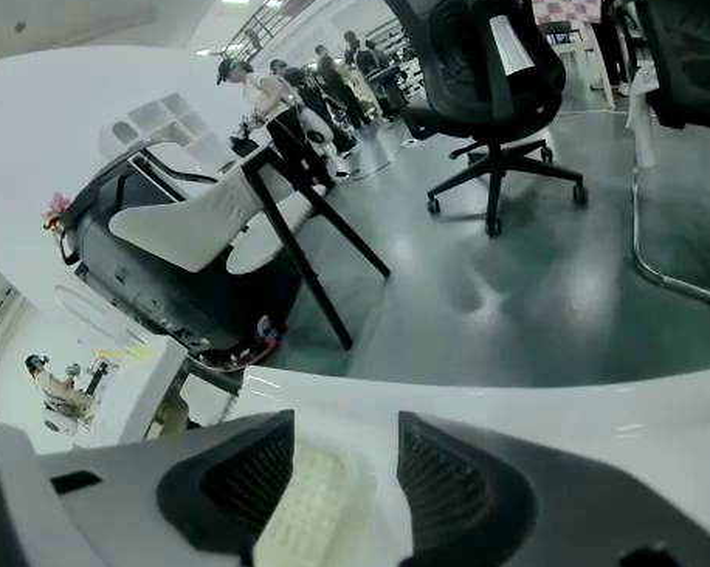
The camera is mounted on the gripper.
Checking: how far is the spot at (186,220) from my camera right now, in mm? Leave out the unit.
466
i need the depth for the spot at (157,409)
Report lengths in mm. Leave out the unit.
354
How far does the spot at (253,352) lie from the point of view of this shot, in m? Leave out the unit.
0.983
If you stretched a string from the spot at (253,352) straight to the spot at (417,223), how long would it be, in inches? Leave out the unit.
38.7
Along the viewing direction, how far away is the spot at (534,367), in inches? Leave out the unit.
18.9
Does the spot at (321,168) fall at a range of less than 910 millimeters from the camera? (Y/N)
N
